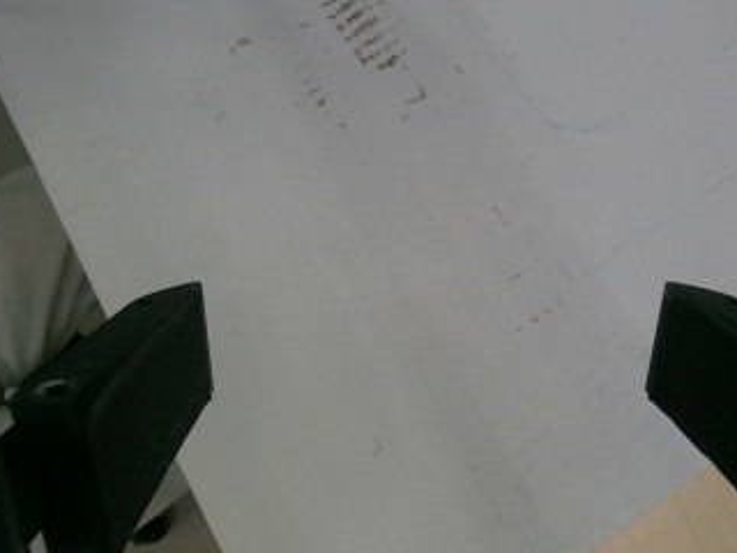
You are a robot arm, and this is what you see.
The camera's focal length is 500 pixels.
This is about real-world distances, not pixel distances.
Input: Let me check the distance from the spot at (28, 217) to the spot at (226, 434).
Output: The spot at (28, 217) and the spot at (226, 434) sit about 335 mm from each other.
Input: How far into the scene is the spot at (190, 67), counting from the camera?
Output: Seen from the camera, the spot at (190, 67) lies at a depth of 350 mm.
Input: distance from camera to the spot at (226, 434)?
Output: The camera sees the spot at (226, 434) at a depth of 286 mm.
